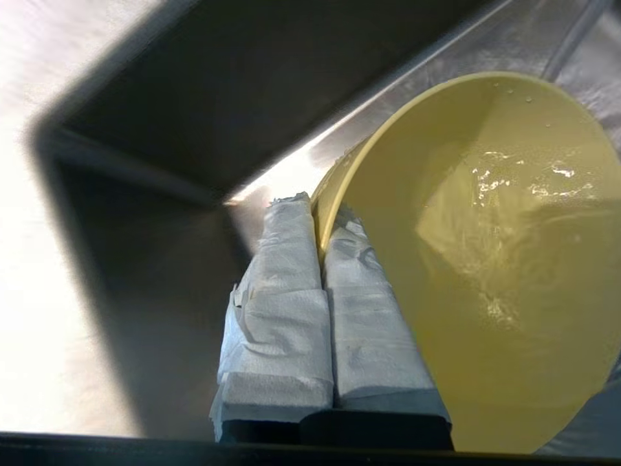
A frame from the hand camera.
- Which is nearer to the camera, would you say: the point at (481, 223) or the point at (178, 179)?
- the point at (481, 223)
- Which is nearer to the camera, would you say: the point at (508, 188) or the point at (332, 115)?
- the point at (508, 188)
- Which is nearer to the camera, would you say: the point at (65, 78) or the wet bowl at (504, 258)?
- the wet bowl at (504, 258)
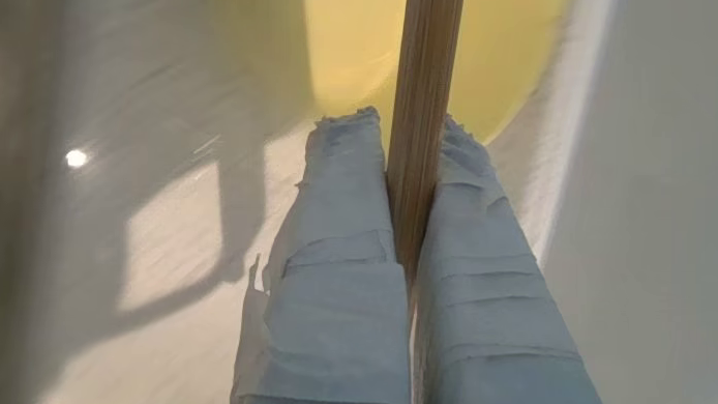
- Which is nearer to the camera, would you say: the point at (246, 288) or the point at (235, 7)?
- the point at (235, 7)
- Which is nearer to the camera, would you say: the point at (566, 92) or the point at (62, 341)?
- the point at (62, 341)
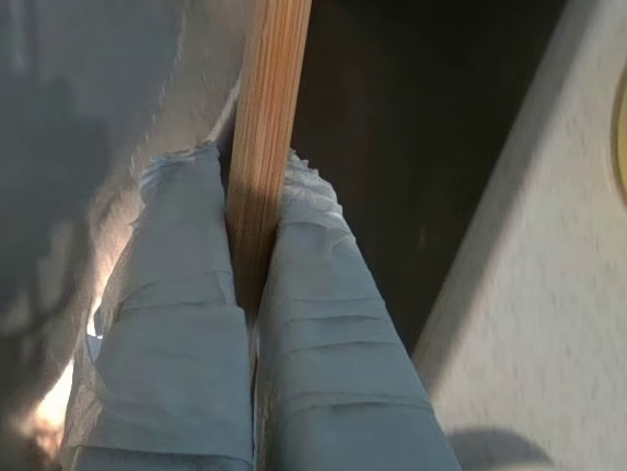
- Which is nearer to the camera, would you say: the point at (15, 460) or the point at (575, 6)?
- the point at (575, 6)
- Which is nearer to the camera, would you say: the point at (555, 11) or the point at (79, 26)?
- the point at (555, 11)
